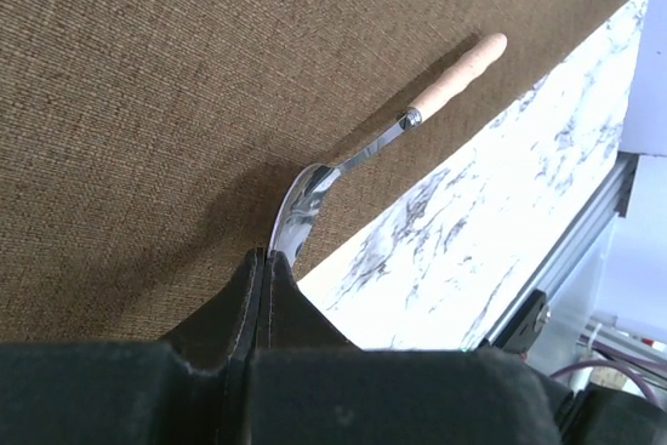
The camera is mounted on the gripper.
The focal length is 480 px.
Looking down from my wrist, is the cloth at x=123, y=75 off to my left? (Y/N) Y
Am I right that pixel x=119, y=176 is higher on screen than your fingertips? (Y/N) Y
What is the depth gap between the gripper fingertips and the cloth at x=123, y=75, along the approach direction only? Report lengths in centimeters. about 1.9cm
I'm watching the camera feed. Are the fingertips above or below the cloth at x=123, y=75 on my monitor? below
